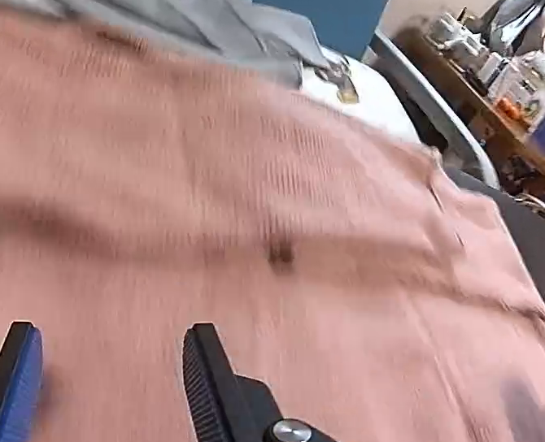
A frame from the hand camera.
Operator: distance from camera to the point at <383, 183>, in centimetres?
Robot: Roughly 34.6 cm.
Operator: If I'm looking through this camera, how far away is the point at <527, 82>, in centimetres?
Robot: Roughly 144.6 cm.
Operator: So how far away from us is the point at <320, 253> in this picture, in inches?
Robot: Roughly 10.7 in.
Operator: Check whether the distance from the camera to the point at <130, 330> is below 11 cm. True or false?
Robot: False.
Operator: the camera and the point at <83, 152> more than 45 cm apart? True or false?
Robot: False.
